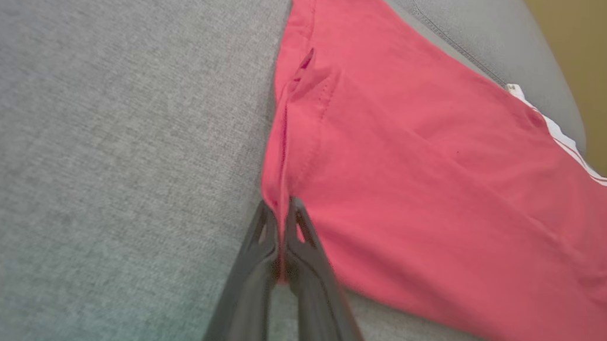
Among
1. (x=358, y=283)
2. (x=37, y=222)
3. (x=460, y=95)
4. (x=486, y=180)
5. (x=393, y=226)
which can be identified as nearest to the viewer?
(x=37, y=222)

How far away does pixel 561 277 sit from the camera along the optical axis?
18.9cm

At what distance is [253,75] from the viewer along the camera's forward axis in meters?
0.140

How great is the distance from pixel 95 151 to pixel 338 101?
0.366 feet

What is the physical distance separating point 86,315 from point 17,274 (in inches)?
0.88

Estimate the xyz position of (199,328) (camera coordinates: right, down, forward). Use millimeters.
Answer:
(-33, 51, 87)

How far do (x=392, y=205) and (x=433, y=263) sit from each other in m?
0.033

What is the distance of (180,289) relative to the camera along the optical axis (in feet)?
0.291

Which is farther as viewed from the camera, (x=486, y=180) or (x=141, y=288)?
(x=486, y=180)

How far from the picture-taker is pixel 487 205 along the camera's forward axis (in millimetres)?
176

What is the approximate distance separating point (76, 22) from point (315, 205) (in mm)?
122

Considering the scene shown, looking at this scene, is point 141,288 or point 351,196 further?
point 351,196

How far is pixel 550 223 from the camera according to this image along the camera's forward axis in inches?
8.29

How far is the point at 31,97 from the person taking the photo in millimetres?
88

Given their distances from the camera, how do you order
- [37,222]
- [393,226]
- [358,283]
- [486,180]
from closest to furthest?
[37,222] < [358,283] < [393,226] < [486,180]

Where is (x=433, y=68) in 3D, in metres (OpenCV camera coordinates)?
(0.103, -0.081, 0.238)

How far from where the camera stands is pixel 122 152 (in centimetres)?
9.6

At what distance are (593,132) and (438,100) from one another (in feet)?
2.409

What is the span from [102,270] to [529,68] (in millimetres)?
716

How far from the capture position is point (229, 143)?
0.386 feet

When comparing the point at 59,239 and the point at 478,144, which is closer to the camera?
the point at 59,239

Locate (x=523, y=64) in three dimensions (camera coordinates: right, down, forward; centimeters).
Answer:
(40.4, -19.5, 55.2)

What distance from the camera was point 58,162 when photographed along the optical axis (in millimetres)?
85
